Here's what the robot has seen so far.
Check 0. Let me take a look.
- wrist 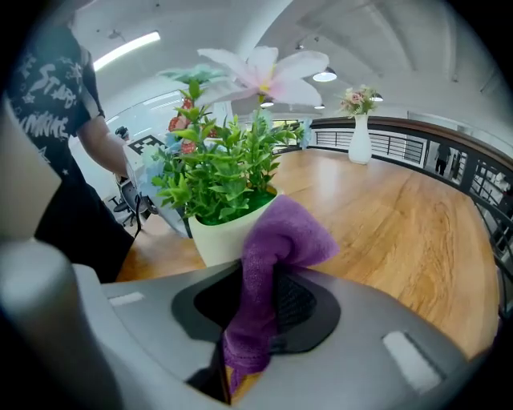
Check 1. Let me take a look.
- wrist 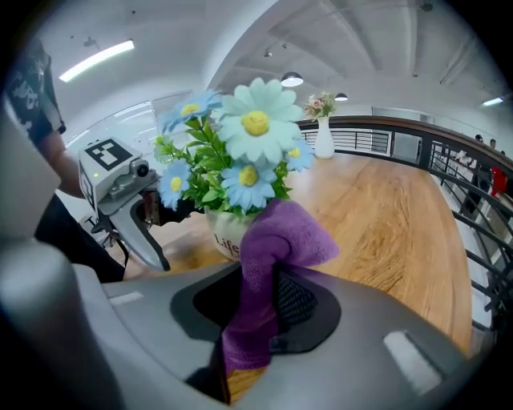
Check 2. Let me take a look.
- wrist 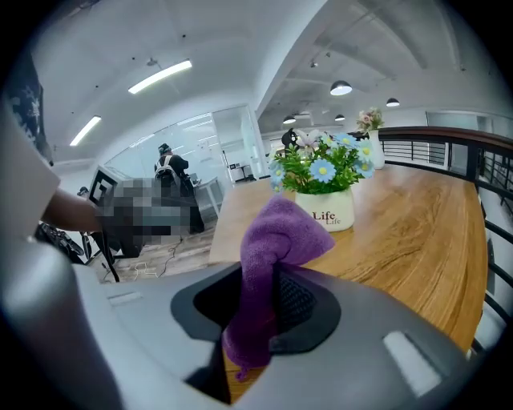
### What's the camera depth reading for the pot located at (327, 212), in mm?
200mm

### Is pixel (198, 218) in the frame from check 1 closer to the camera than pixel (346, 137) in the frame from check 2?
no

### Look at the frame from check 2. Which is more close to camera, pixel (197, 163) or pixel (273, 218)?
pixel (273, 218)

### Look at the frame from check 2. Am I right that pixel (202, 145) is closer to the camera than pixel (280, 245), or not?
no

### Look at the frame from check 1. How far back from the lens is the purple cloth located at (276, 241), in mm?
99mm

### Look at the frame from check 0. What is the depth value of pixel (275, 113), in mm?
4270mm

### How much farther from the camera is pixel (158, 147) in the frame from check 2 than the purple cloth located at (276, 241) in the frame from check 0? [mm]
2329mm

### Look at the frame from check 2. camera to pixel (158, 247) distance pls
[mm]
1755mm

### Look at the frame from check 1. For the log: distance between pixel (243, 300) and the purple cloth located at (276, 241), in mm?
62mm

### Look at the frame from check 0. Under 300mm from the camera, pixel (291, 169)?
no

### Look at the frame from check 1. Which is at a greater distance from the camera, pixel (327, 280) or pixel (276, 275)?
pixel (276, 275)

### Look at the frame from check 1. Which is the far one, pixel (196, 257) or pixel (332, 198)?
pixel (332, 198)

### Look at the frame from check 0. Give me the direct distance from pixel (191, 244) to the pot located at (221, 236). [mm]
137mm

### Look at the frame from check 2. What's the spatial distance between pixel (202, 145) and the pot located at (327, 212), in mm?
3276mm

